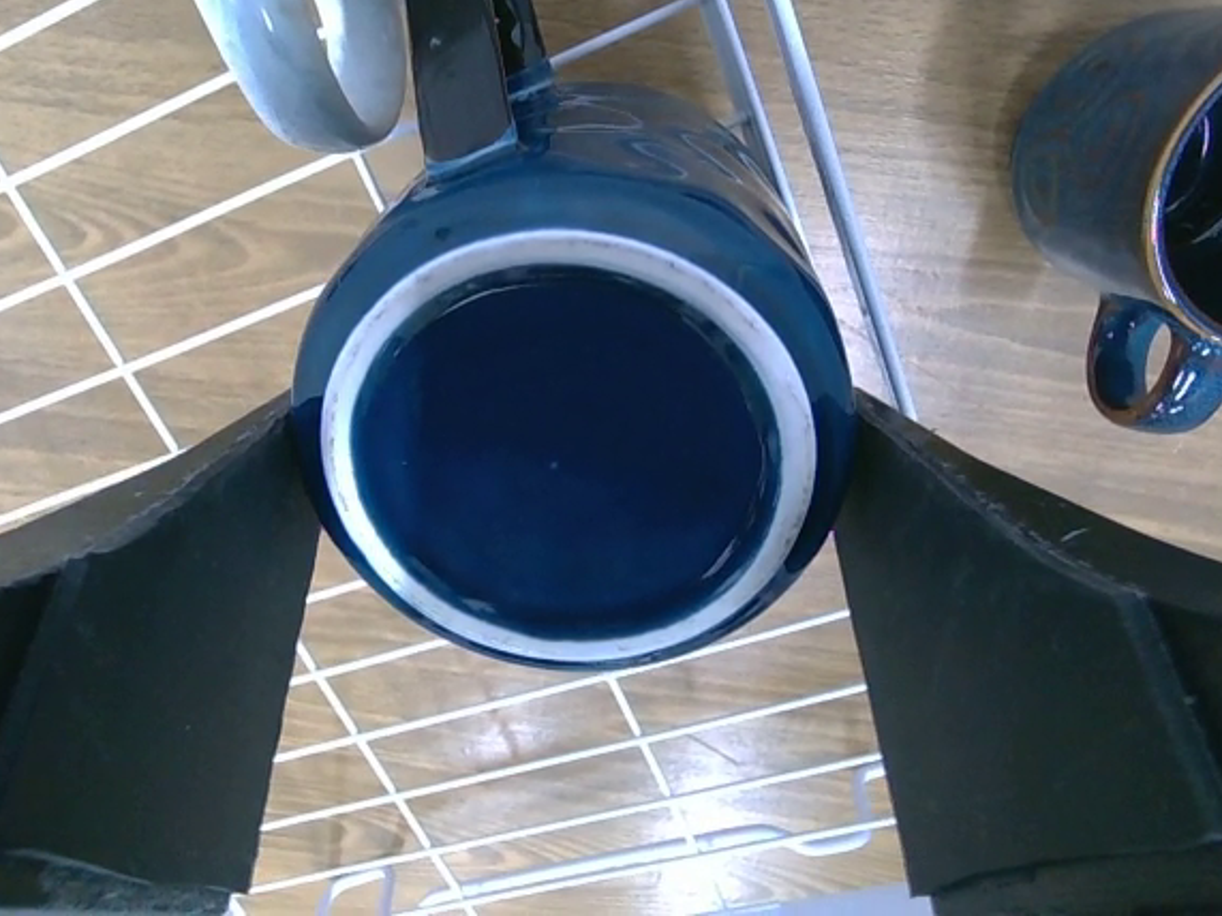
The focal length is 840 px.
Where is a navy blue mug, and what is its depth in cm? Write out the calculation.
Location: (563, 456)
Opposite edges: (358, 248), (850, 380)
Size in pixels = √((850 - 358)² + (380 - 248)²) = 509 px
True size ≈ 7.0 cm
Depth = focal length × true size / size in pixels = 840 × 7.0 / 509 = 11.6 cm
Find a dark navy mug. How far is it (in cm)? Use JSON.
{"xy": [1139, 189], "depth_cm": 16.0}
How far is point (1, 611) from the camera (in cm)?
6.8
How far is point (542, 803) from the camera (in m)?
0.287
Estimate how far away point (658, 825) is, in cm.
28.5
